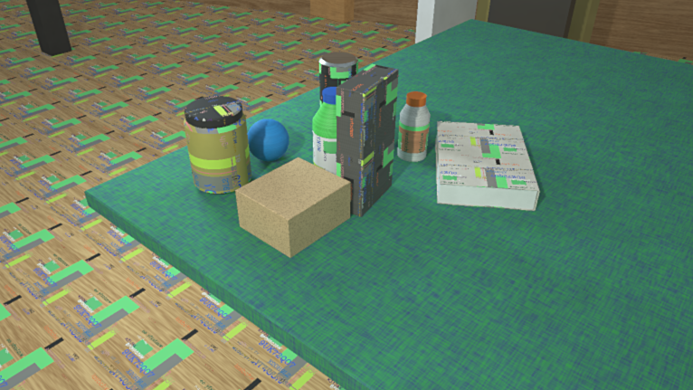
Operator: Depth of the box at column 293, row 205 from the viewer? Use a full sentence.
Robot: From where the picture was taken, the box at column 293, row 205 is about 66.9 centimetres away.
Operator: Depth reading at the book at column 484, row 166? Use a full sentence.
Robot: The camera's distance to the book at column 484, row 166 comes out to 79.8 centimetres.
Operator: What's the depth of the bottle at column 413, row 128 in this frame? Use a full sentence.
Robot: Seen from the camera, the bottle at column 413, row 128 lies at a depth of 84.4 centimetres.
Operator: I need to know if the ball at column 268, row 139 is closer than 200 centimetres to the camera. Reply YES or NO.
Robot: YES
